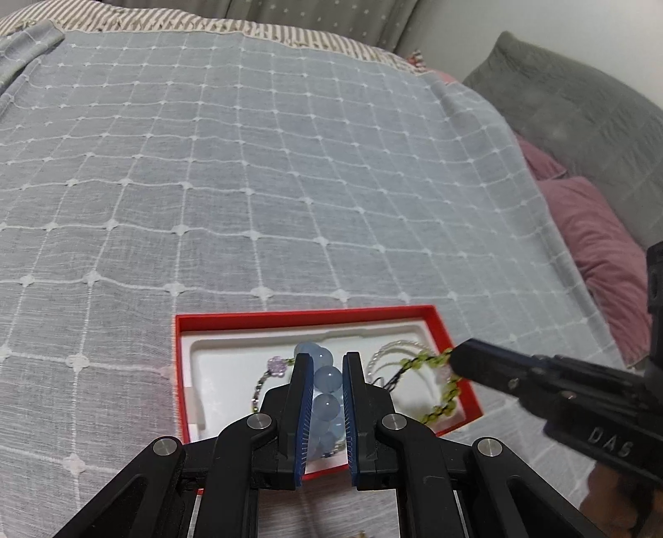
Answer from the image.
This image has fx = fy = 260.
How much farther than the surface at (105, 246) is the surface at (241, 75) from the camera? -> 12.0 in
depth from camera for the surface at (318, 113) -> 21.4 in
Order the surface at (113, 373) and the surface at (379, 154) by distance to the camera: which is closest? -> the surface at (113, 373)
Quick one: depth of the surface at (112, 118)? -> 13.8 in
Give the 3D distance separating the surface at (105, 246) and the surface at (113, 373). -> 4.8 in
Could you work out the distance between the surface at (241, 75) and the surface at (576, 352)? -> 31.9 in
